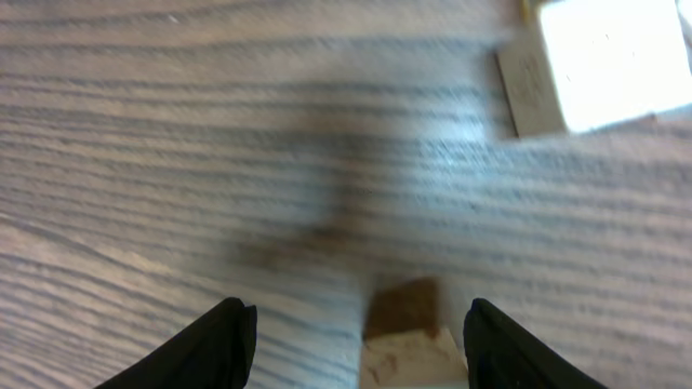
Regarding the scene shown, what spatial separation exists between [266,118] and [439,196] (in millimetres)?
64

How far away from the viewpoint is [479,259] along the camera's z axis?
117 millimetres

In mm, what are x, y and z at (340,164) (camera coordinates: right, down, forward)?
(-2, -10, 118)

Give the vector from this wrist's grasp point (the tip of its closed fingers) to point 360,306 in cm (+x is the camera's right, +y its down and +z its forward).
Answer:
(0.6, 0.5, 2.6)

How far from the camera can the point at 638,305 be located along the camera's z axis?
113 millimetres

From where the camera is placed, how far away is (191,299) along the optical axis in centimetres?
12.6

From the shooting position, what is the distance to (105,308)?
130 mm

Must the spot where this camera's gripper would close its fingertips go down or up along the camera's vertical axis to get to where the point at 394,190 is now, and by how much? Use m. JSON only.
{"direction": "up", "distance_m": 0.035}

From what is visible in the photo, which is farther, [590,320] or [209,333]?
[590,320]

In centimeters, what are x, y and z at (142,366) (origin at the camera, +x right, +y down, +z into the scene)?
(-3.7, 3.1, 6.3)

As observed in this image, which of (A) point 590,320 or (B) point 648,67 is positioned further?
(A) point 590,320

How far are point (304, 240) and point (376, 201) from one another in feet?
0.093

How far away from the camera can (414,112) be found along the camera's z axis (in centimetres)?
11.5

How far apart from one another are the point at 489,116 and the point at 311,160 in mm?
60

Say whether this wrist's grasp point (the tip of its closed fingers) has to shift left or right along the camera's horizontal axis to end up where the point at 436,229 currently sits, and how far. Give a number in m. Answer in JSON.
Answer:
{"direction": "right", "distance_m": 0.031}

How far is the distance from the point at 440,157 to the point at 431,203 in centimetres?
1.6

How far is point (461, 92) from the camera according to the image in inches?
4.47

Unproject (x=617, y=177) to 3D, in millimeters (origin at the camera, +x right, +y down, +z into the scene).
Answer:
(87, -6, 111)

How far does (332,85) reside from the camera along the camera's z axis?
11.6 centimetres

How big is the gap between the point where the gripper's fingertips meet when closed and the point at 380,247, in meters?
0.031

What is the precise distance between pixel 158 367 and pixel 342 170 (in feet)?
0.248

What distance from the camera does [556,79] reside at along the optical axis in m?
0.083

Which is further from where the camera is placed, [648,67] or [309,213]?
[309,213]

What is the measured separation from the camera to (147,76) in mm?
121

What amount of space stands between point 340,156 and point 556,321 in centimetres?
9.1
